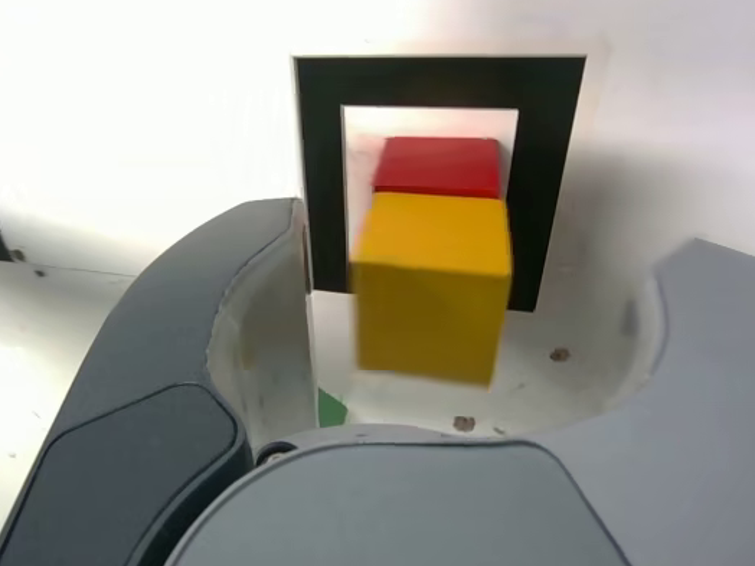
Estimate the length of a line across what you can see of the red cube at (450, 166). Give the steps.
Real size ≈ 4.1 cm
Endpoints: (378, 162), (504, 169)
Size in pixels = √((504 − 378)² + (169 − 162)²) = 126 px
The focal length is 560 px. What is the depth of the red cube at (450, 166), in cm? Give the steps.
Distance from the camera = focal length × real size ÷ size in pixels = 560 × 4.1 ÷ 126 = 18.2 cm
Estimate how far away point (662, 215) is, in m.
0.199
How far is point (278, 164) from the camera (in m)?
0.229
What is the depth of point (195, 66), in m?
0.214
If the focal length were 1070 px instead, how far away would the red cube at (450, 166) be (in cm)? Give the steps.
Distance from the camera = focal length × real size ÷ size in pixels = 1070 × 4.1 ÷ 126 = 34.8 cm
